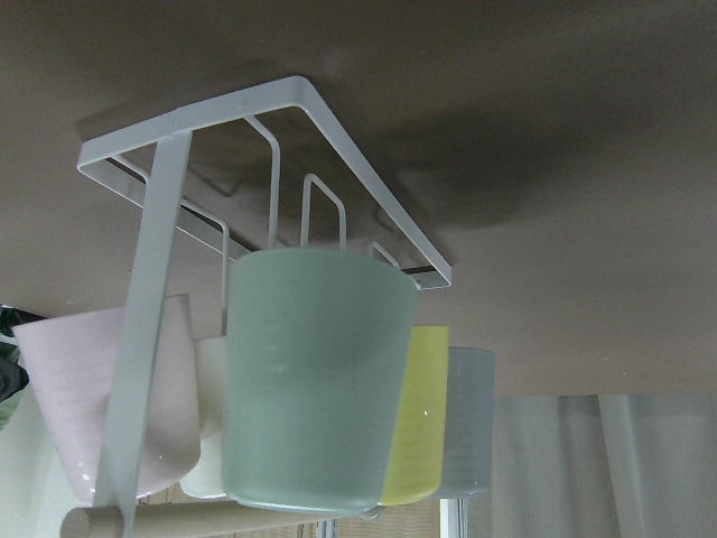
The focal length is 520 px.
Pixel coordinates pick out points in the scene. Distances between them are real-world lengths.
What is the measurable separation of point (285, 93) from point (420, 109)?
0.060 meters

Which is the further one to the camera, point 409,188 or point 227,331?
point 409,188

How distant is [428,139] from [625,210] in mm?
136

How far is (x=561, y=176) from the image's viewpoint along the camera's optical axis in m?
0.272

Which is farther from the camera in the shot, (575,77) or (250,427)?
(575,77)

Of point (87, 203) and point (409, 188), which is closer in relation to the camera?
point (409, 188)

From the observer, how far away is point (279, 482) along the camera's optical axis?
0.164 m

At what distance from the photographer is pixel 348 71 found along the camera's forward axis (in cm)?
20.8

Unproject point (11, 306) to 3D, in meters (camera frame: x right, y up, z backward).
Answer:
(-0.360, -0.036, -0.538)

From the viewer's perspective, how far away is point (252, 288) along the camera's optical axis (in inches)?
7.18

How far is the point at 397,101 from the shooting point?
0.734ft

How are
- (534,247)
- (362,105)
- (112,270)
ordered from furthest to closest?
(112,270) > (534,247) > (362,105)

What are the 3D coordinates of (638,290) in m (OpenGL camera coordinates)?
(0.228, -0.015, -0.425)

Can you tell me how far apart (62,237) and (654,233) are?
0.400 m

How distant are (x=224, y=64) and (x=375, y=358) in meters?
0.130

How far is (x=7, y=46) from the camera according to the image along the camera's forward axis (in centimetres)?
20.2

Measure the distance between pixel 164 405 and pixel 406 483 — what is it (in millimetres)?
114

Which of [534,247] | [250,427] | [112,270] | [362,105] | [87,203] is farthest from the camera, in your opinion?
[112,270]

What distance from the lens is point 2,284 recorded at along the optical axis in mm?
472

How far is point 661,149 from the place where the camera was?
0.247m

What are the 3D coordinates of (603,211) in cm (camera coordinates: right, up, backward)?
(14.3, 3.6, -30.5)

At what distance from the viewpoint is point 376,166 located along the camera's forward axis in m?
0.270

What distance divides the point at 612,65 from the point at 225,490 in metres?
0.210
